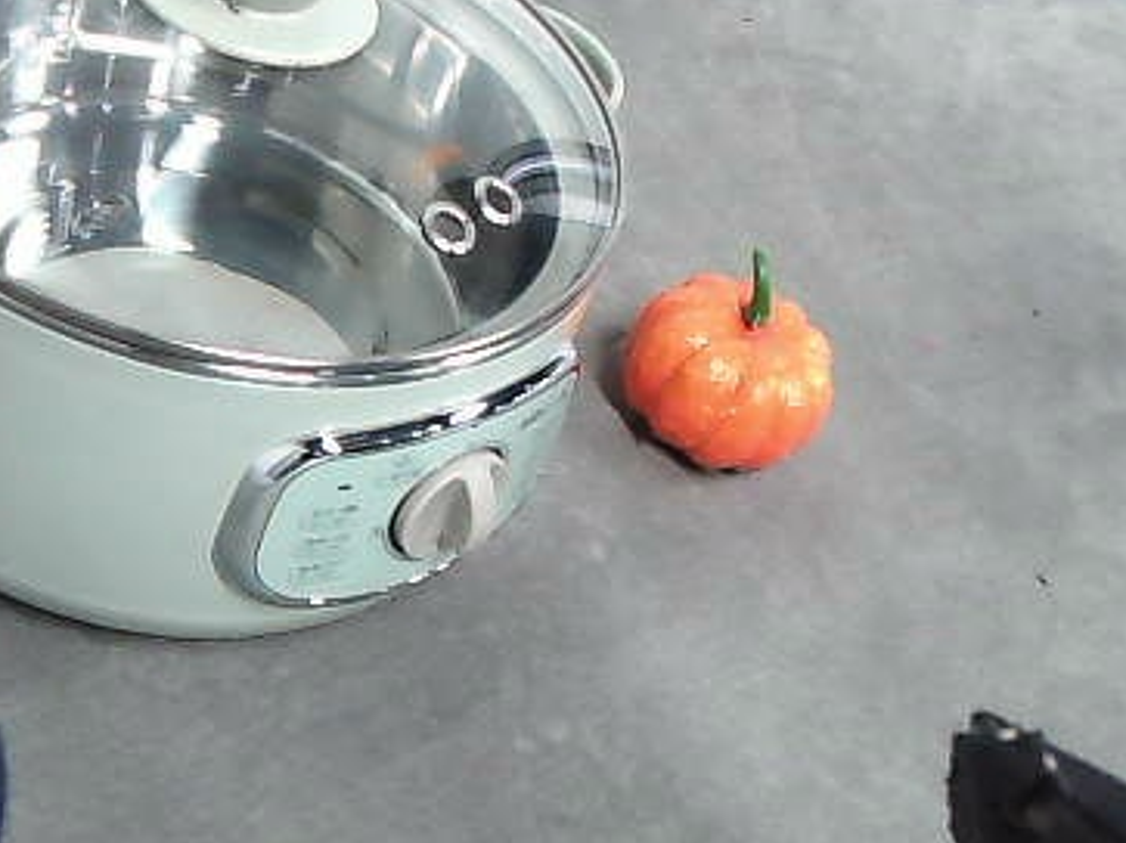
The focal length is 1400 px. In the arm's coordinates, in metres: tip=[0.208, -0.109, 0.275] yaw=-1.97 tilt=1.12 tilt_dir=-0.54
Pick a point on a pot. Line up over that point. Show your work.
Pot: at (63, 435)
Where the gripper would land: below the image
Offset right in the image ≈ -0.064 m
Offset up in the image ≈ 0.181 m
Image right, in the arm's axes = (cos(yaw), sin(yaw)) = (cos(-1.97), sin(-1.97)) = (-0.389, -0.921)
Image up, in the arm's axes = (-sin(yaw), cos(yaw)) = (0.921, -0.389)
Move = offset right · image right + offset up · image up = -0.064 · (-0.389, -0.921) + 0.181 · (0.921, -0.389) = (0.192, -0.011) m
Goal = tip + move = (0.208, -0.109) + (0.192, -0.011) = (0.400, -0.120) m
Distance to move = √(0.192² + (-0.011)²) = 0.192 m
Already lined up (within 0.02 m)? 0.192 ≥ 0.02, so no
